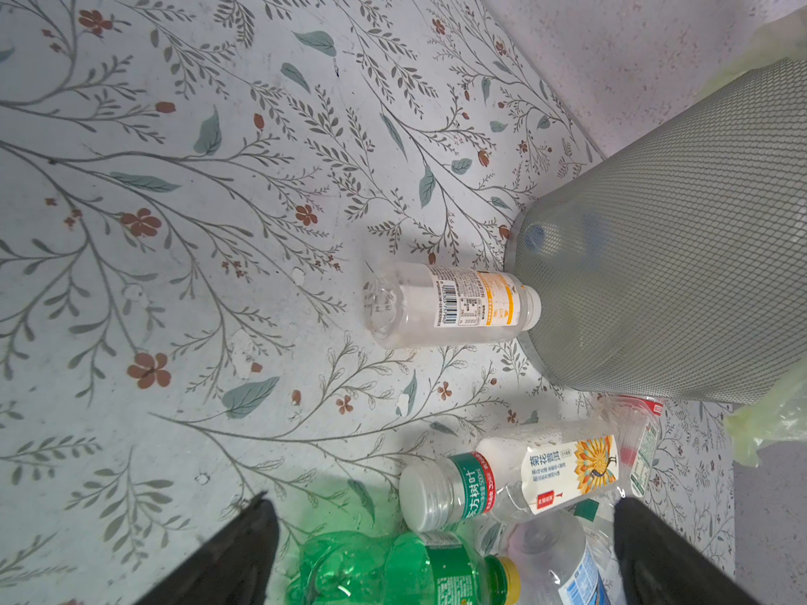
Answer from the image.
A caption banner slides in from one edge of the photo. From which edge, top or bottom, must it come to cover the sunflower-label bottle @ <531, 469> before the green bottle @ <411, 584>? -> top
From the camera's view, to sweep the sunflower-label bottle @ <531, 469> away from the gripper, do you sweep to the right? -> yes
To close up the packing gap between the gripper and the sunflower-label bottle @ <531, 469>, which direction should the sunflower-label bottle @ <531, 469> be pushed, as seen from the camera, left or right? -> left
